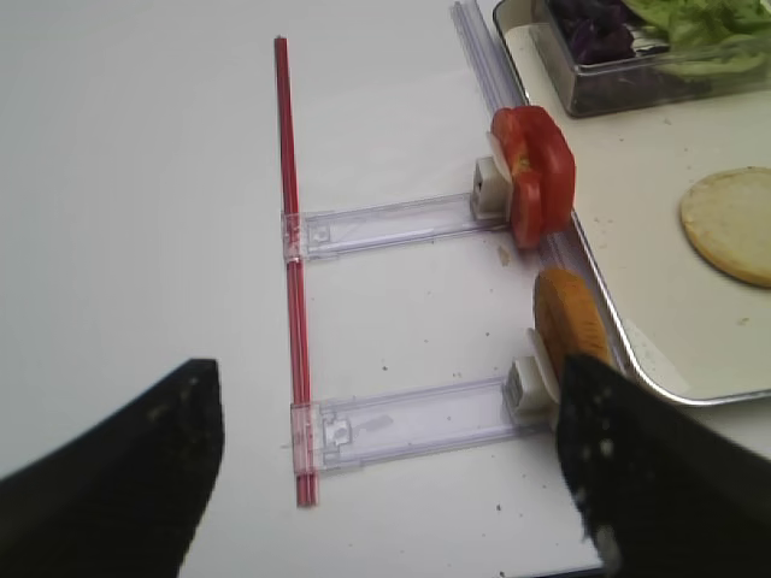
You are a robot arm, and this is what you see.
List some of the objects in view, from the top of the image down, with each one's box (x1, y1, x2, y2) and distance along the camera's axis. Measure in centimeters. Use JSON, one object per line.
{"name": "white tray", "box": [496, 0, 771, 405], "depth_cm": 34.6}
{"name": "clear plastic container", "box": [531, 0, 771, 117], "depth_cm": 42.9}
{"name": "purple cabbage", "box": [551, 0, 638, 65], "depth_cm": 45.2}
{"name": "green lettuce", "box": [624, 0, 771, 77], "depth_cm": 44.7}
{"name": "clear plastic strip", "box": [451, 1, 528, 114], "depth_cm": 47.4}
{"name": "red rod", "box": [275, 37, 318, 507], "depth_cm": 31.7}
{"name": "red toy tomato", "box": [492, 106, 576, 243], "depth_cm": 36.0}
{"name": "round tortilla", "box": [681, 167, 771, 288], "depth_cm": 37.6}
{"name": "clear plastic strip", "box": [284, 193, 507, 263], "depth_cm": 40.8}
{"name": "orange toy bread", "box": [534, 269, 611, 381], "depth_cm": 26.0}
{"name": "clear plastic strip", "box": [292, 378, 551, 474], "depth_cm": 33.1}

